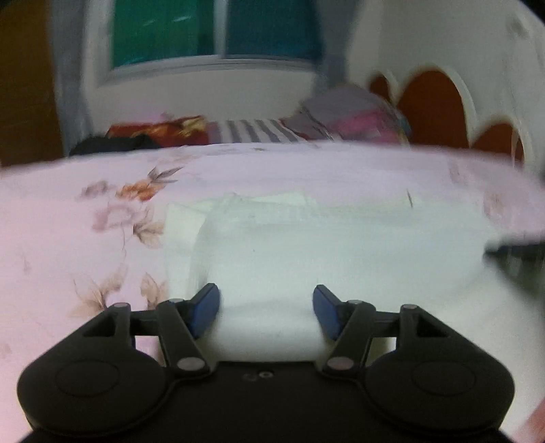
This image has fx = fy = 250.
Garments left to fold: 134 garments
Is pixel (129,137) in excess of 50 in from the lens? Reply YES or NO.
NO
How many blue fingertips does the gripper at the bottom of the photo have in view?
There are two blue fingertips in view.
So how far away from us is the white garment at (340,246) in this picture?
Approximately 8.4 in
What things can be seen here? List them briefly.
White cloth, floral bedsheet, black gripper, window, curtains, headboard, bundled fabrics
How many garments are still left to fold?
There are 134 garments left to fold.
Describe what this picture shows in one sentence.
A black gripper with blue-tipped fingers is in front of a white cloth spread on a pale pink floral bedsheet, with a window and a wooden headboard blurred in the background.
